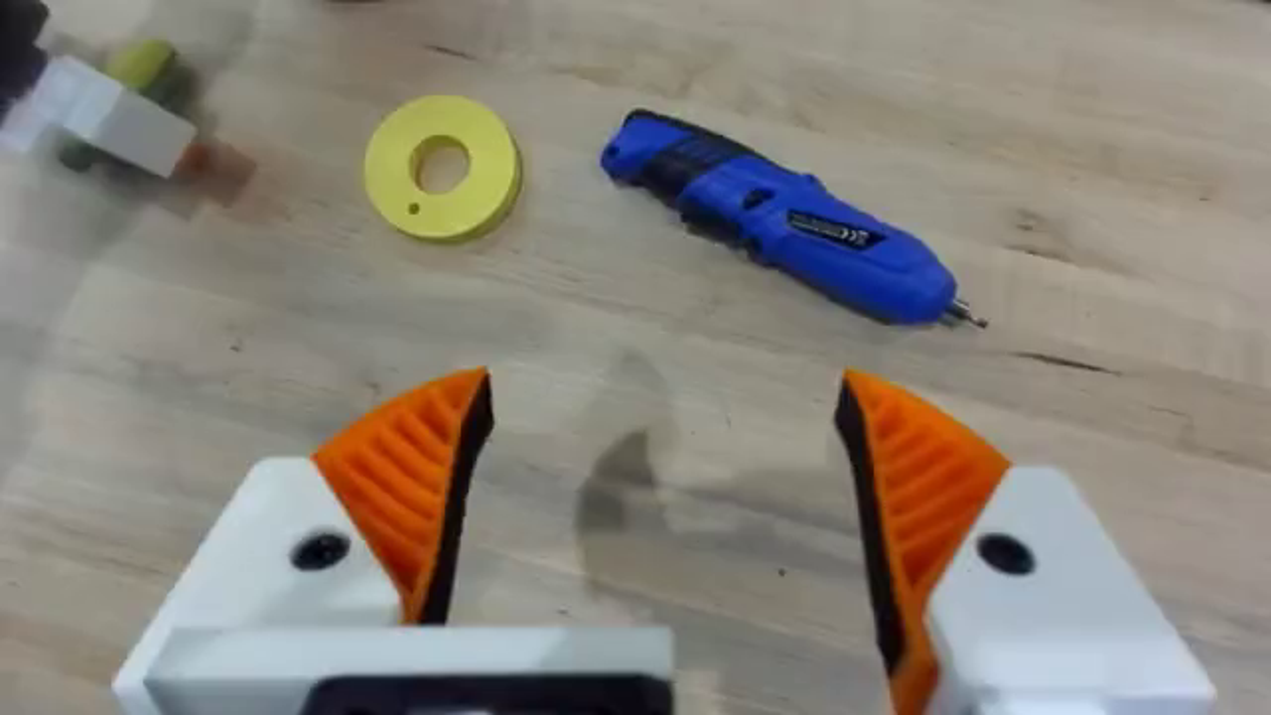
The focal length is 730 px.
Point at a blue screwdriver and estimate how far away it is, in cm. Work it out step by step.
Position in the image: (761, 207)
Edge pixels: (613, 135), (970, 309)
Size in pixels = sqrt((970 - 613)**2 + (309 - 135)**2) = 397 px
Physical size ~ 22.5 cm
Distance = focal length * physical size / size in pixels = 730 * 22.5 / 397 = 41.4 cm
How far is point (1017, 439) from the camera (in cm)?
40.4
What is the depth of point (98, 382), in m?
0.43
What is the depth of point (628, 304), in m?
0.42
